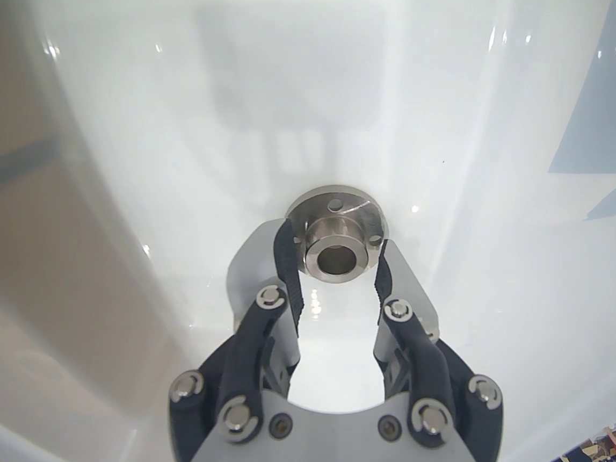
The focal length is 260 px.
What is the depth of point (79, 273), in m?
0.10
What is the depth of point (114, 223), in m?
0.12
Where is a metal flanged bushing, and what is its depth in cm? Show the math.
Pixel: (340, 225)
Edges: (328, 186), (351, 280)
Span in the image = √((351 − 328)² + (280 − 186)²) = 97 px
True span ≈ 5.0 cm
Distance from the camera = focal length × true span / span in the image = 260 × 5.0 / 97 = 13.4 cm
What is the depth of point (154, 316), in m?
0.15
